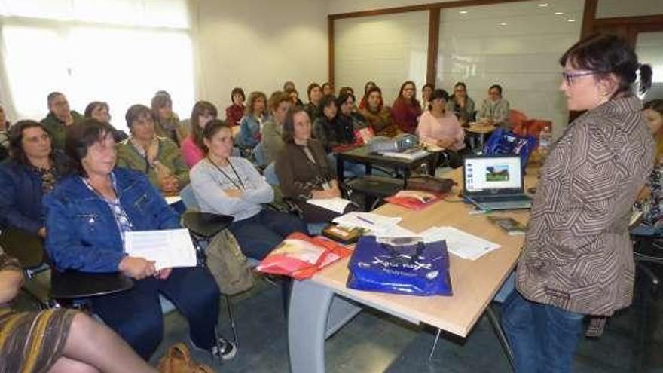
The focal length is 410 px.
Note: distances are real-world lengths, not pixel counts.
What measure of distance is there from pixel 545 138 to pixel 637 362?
1.85 metres

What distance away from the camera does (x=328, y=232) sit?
1.78 metres

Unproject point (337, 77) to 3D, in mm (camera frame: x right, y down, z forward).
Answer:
(124, -2396, 8906)

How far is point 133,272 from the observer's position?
175 cm

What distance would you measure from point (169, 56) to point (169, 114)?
259cm

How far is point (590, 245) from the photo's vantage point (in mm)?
1215

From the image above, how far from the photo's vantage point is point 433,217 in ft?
6.79

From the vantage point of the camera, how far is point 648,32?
17.8ft

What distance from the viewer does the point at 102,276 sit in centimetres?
168

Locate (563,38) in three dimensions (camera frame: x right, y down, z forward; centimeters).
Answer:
(349, -223, 609)

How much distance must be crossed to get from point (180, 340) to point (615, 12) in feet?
21.8

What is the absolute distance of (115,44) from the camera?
5.67 meters

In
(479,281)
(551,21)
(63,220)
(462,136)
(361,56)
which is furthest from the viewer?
(361,56)

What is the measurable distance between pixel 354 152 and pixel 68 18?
4.28m

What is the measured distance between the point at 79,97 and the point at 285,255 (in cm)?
530

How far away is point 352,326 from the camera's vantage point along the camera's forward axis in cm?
239

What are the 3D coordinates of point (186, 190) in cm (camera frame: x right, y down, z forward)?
(-91, 2, 255)

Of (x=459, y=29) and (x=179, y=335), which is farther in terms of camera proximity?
(x=459, y=29)

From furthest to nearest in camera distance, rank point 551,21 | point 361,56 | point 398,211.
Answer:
point 361,56 → point 551,21 → point 398,211

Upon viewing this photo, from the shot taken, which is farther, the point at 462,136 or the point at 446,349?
the point at 462,136

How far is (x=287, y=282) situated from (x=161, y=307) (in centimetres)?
69

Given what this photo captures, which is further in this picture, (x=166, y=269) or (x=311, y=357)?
(x=166, y=269)

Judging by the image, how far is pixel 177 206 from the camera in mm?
2766
